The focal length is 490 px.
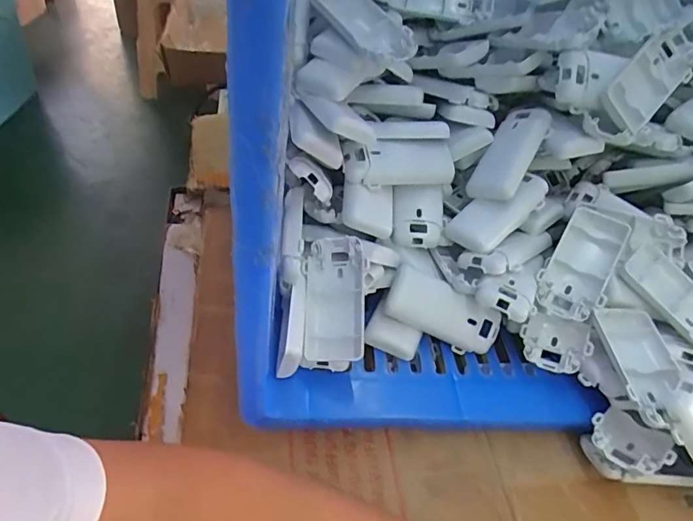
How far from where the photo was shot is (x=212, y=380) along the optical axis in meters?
0.404

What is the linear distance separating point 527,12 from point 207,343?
0.397m

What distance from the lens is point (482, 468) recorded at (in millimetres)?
368

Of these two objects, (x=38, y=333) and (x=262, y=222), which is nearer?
(x=262, y=222)

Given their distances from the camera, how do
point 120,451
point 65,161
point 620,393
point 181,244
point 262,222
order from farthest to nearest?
1. point 65,161
2. point 181,244
3. point 620,393
4. point 120,451
5. point 262,222

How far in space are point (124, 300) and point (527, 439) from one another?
5.254 ft

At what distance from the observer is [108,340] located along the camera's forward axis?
1.723 m

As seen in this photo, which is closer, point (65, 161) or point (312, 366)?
point (312, 366)

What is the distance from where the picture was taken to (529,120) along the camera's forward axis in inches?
16.29

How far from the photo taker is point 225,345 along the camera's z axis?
423 mm

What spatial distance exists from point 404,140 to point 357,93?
5.7 cm

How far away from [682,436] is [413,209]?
24.5cm

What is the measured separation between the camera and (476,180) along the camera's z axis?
424mm

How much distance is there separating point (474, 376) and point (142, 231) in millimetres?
1431

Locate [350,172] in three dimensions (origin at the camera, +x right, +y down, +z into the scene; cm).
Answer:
(0.3, -7.2, 40.4)

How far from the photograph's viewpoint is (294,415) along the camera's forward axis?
35.5 cm

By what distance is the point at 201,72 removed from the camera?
818mm

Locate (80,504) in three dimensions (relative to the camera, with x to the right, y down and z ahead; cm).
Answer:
(-13.2, 12.1, 24.4)

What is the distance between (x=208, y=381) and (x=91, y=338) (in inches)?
60.29

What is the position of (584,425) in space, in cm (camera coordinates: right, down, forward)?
(18.1, 12.5, 37.4)

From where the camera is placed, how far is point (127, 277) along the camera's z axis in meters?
1.682

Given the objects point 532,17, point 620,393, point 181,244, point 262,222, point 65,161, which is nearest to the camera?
point 262,222

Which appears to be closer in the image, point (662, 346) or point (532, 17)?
point (662, 346)
